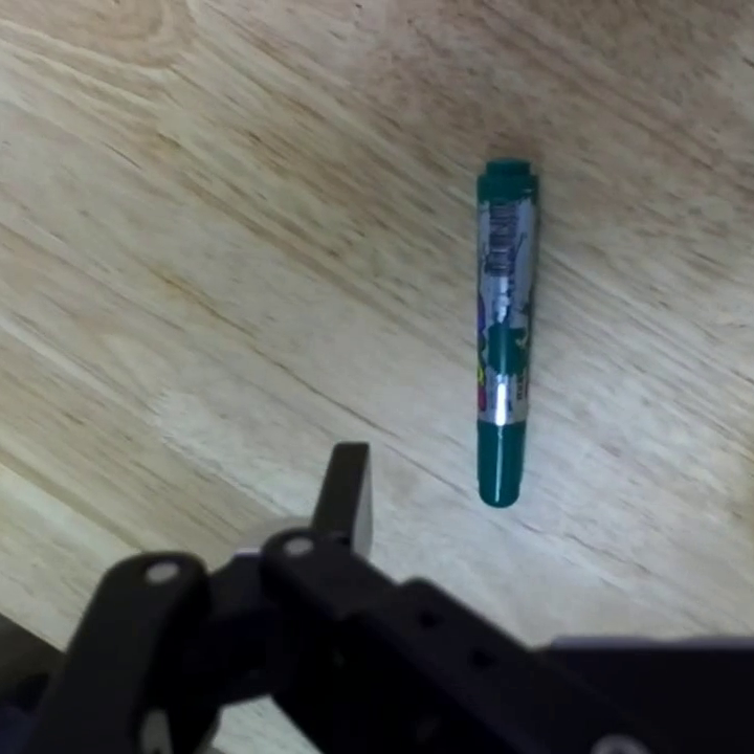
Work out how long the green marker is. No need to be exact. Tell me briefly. Approximately 5 inches.
